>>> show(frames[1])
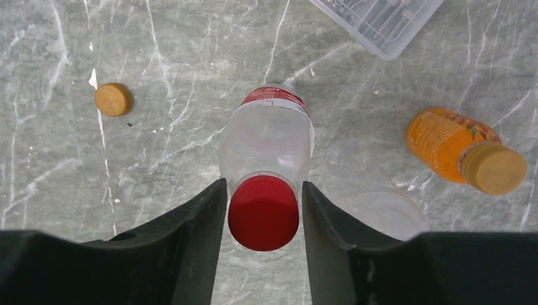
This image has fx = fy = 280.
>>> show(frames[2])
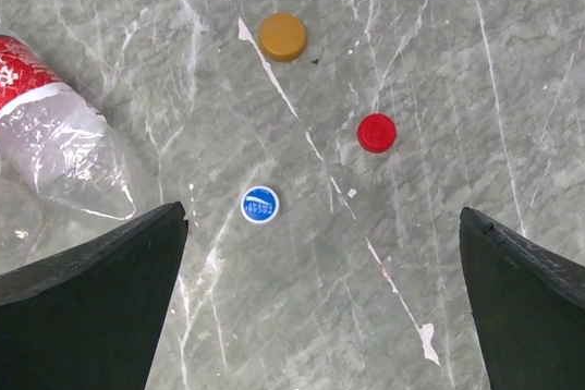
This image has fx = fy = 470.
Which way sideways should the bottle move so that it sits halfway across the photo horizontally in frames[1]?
left
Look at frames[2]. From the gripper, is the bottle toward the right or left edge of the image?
left
